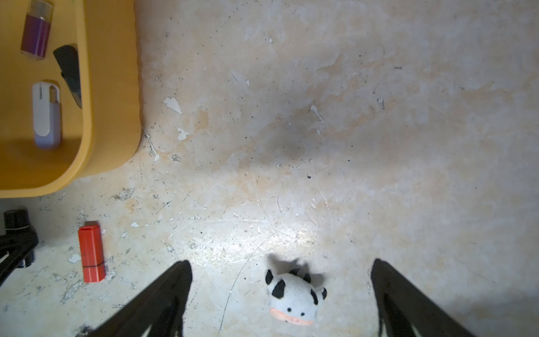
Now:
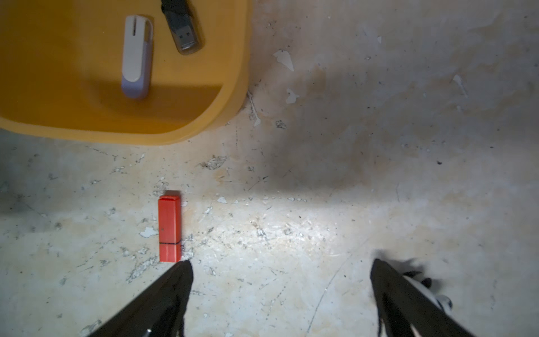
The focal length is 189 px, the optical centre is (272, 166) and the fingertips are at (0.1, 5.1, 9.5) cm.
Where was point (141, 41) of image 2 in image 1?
[47, 103]
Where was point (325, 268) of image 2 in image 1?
[227, 273]
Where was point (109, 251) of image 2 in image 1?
[43, 278]
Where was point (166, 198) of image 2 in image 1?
[85, 229]
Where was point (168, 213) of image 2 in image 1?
[88, 240]
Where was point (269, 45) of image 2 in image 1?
[159, 94]
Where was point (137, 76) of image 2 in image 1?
[47, 131]
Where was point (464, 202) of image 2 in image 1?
[333, 207]
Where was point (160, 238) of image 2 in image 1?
[83, 263]
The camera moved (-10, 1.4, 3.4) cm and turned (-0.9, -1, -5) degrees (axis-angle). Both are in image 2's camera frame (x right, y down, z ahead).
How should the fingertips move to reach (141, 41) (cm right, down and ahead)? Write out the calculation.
In image 1: (47, 103)
Lens distortion: small
Corrected for the turn = (47, 103) rotated by (0.9, 1, 5) degrees = (60, 82)
Parallax in x = 60 - 141 = -81 px
Pixels from centre = 60 - 272 = -212 px
Depth = (focal length × move right - pixels from centre × move ahead) / parallax = (189 × (-10) - (-212) × 3.4) / (-81) = (-1890 - (-720.8)) / (-81) = -1169.2 / (-81) = 14.4 cm
Right of the camera ≈ -10.1 cm
Down from the camera ≈ -8.8 cm
From the fingertips = (right, down, depth) - fingertips = (-10.1, -8.8, 14.4) - (0.1, 5.1, 9.5) = (-10.2, -13.9, 4.9) cm
Would the fingertips close on that exact spot? no
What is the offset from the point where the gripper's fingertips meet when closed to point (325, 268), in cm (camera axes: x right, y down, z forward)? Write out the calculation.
In image 1: (227, 273)
Lens distortion: small
Corrected for the turn = (227, 273) rotated by (0.9, 1, 5) degrees = (222, 265)
Parallax in x = 222 - 325 = -103 px
Pixels from centre = 222 - 272 = -50 px
Depth = (focal length × move right - pixels from centre × move ahead) / parallax = (189 × (-10) - (-50) × 3.4) / (-103) = (-1890 - (-170)) / (-103) = -1720 / (-103) = 16.7 cm
Right of the camera ≈ 4.6 cm
Down from the camera ≈ 8.4 cm
From the fingertips = (right, down, depth) - fingertips = (4.6, 8.4, 16.7) - (0.1, 5.1, 9.5) = (4.5, 3.3, 7.2) cm
Would the fingertips close on that exact spot? no
